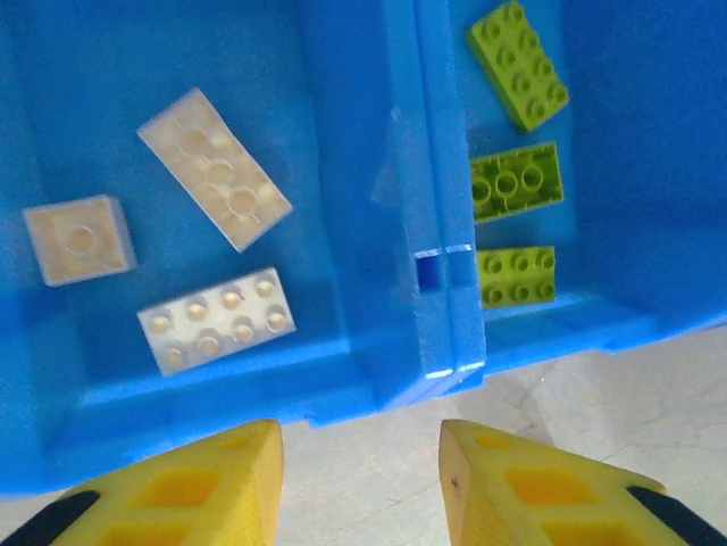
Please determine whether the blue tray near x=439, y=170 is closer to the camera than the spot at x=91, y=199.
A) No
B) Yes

B

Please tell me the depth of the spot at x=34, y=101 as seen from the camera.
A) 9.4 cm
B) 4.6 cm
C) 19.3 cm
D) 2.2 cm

C

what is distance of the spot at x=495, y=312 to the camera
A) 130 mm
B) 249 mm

B

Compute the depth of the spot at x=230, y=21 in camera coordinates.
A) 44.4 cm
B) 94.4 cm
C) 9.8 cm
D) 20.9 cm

D

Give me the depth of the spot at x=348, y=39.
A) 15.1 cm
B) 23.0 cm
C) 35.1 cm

A

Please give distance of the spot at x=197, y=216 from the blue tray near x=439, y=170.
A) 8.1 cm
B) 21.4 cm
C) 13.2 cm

C

